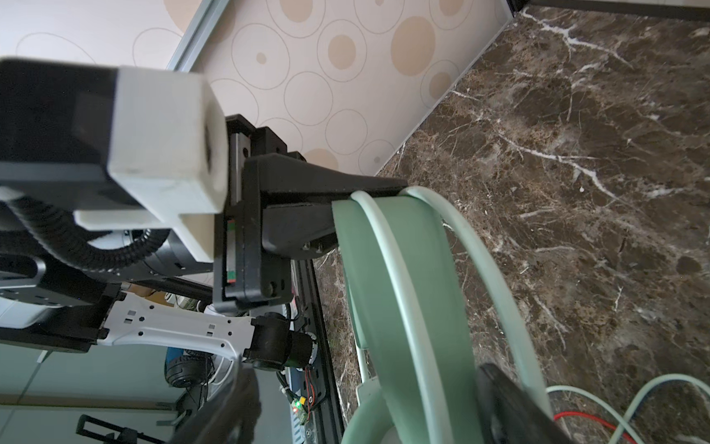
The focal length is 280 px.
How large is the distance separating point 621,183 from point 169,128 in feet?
1.406

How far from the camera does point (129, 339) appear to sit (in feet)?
1.296

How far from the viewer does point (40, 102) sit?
7.0 cm

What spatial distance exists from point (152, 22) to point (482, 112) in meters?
0.583

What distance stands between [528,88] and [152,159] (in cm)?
54.9

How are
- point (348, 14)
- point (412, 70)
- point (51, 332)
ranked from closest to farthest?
point (51, 332) → point (348, 14) → point (412, 70)

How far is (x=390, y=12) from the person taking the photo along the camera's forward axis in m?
0.546

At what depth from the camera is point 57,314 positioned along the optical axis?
1.107 feet

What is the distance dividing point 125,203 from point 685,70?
52.8 centimetres

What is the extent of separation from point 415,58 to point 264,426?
81.6cm

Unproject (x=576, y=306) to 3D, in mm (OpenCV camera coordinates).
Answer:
(247, 88, 295)

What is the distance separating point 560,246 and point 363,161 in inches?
19.19

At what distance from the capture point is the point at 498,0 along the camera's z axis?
58.1 cm

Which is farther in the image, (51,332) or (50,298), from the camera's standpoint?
(51,332)

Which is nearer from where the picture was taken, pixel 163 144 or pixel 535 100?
pixel 163 144

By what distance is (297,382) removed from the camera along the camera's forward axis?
0.584 meters

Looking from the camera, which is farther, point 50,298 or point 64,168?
point 50,298

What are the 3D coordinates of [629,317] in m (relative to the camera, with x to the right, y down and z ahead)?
(0.274, 0.088, 0.261)

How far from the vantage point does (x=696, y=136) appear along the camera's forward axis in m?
0.275

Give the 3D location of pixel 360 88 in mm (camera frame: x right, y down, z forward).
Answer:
(13, -278, 613)

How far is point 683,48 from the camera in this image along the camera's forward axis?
0.312 m

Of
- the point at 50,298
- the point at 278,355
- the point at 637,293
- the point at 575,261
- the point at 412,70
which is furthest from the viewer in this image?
the point at 412,70

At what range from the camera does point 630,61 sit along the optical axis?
34.9 centimetres
